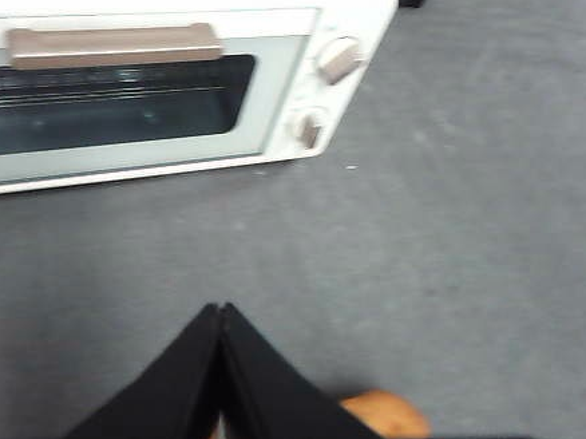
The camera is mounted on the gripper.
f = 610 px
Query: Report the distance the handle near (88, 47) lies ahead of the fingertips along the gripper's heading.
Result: Something like 11.0 inches.
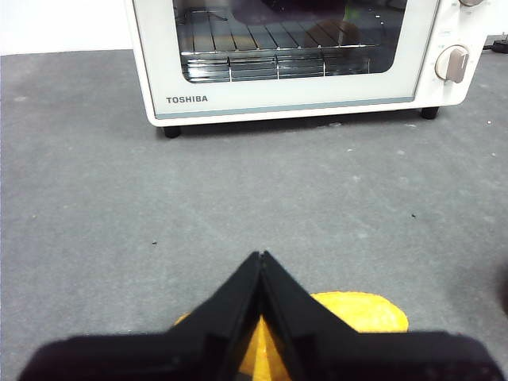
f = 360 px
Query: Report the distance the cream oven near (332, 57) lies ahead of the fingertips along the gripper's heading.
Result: Something like 11.8 inches.
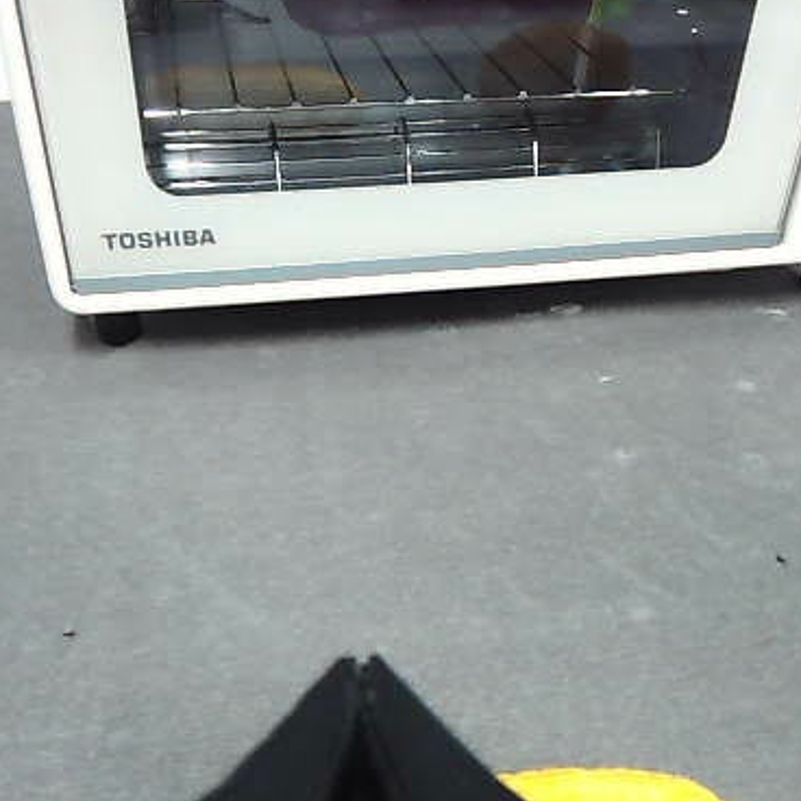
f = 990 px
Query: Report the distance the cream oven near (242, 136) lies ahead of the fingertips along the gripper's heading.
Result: Something like 10.9 inches.
